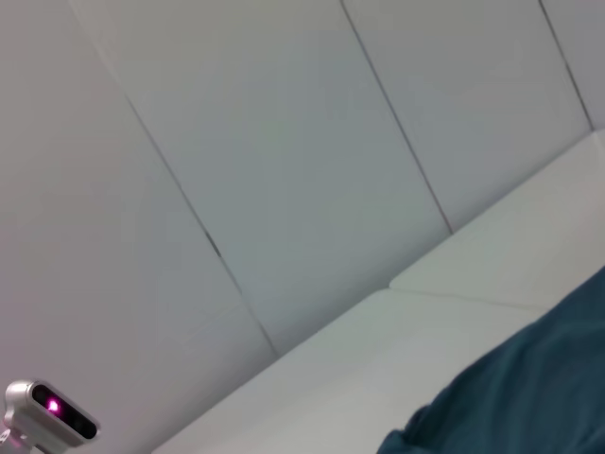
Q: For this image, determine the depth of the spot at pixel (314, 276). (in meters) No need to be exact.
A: 1.04 m.
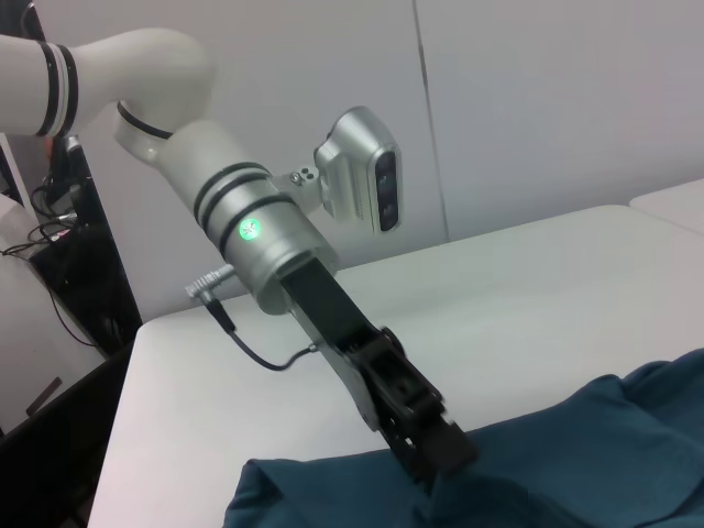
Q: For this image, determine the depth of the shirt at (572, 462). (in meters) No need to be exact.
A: 0.40 m.
